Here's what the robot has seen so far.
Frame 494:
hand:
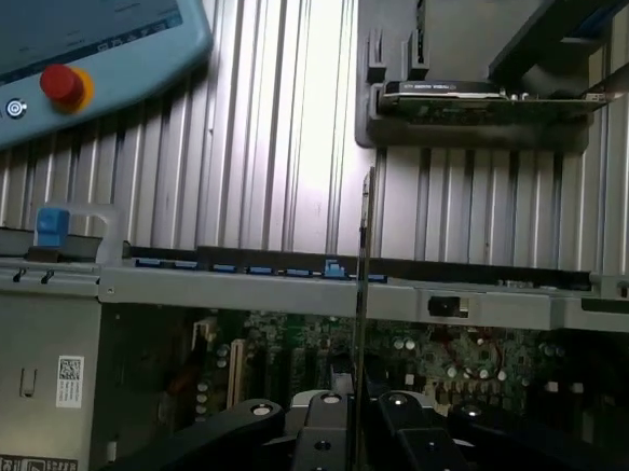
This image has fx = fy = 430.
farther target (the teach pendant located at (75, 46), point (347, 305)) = teach pendant located at (75, 46)
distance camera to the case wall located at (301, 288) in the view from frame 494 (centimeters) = 20.7
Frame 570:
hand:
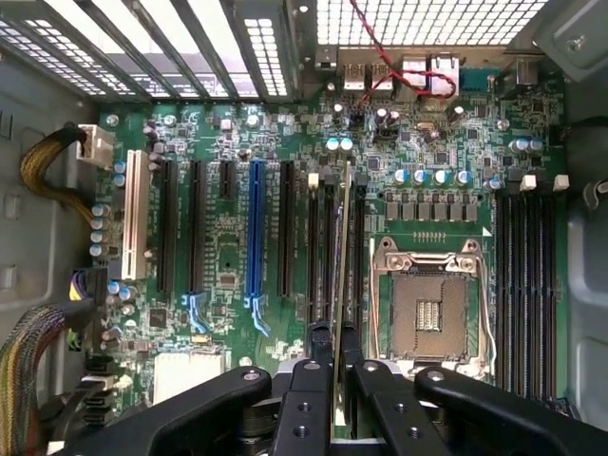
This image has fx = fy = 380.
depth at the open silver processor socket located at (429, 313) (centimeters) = 24.6
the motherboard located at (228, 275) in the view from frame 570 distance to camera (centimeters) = 25.5
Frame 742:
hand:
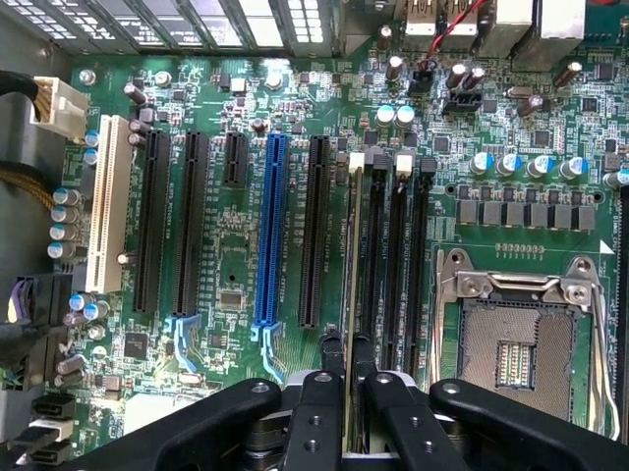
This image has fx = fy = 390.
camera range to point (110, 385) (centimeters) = 19.3
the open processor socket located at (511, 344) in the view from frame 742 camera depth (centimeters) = 17.5
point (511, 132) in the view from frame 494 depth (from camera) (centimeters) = 36.9
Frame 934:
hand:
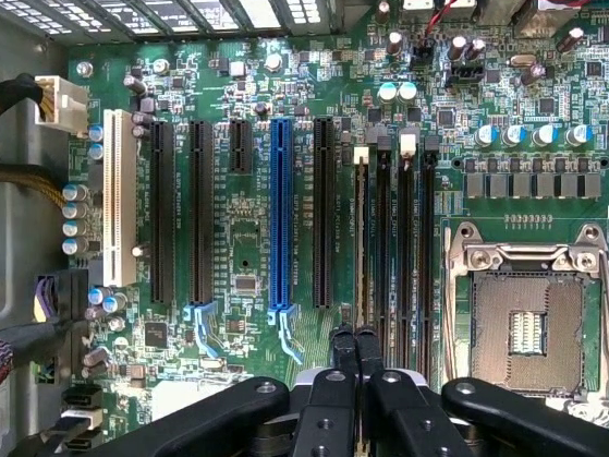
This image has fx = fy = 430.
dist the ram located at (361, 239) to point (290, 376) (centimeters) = 8.1
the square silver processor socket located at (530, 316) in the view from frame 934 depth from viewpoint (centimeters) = 19.6
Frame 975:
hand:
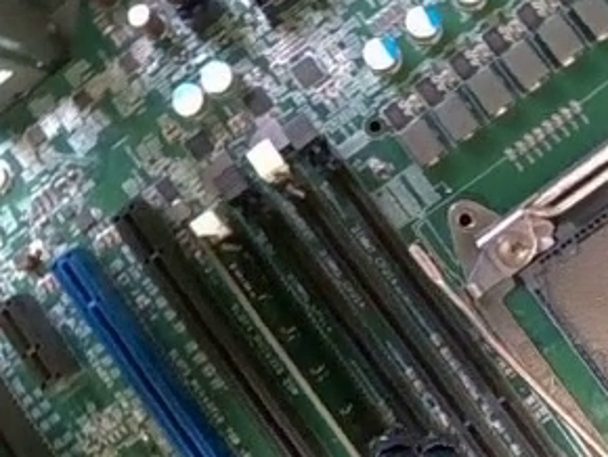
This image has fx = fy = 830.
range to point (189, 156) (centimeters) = 21.7
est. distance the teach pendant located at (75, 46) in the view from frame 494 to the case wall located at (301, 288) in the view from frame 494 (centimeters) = 30.9
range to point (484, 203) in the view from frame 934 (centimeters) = 19.9
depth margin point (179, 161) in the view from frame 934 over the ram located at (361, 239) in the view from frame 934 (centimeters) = 3.2
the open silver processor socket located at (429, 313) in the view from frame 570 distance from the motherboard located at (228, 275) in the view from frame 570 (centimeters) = 13.7
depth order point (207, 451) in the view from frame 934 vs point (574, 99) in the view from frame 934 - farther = point (574, 99) in the view from frame 934
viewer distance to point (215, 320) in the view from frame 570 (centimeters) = 25.4
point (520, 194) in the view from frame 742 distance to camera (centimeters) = 17.9
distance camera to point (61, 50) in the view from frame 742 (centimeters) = 20.0
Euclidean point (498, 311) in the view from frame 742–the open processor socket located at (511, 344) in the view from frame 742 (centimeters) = 1.6
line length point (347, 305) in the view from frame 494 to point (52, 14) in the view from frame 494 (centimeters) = 36.2
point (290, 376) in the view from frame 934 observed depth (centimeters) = 21.5
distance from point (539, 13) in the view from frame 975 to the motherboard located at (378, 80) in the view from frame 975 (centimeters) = 4.3
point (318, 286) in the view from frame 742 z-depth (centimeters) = 18.2
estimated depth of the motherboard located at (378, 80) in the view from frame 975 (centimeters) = 20.8
